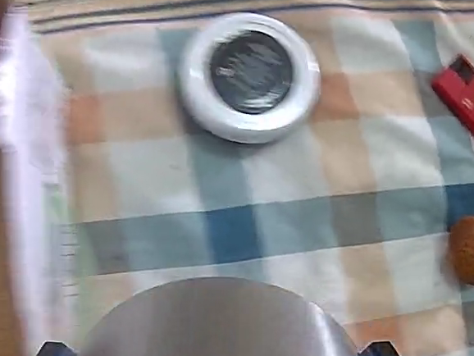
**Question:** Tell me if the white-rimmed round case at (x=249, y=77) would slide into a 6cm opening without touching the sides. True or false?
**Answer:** False

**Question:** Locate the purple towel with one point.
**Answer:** No purple towel in this image

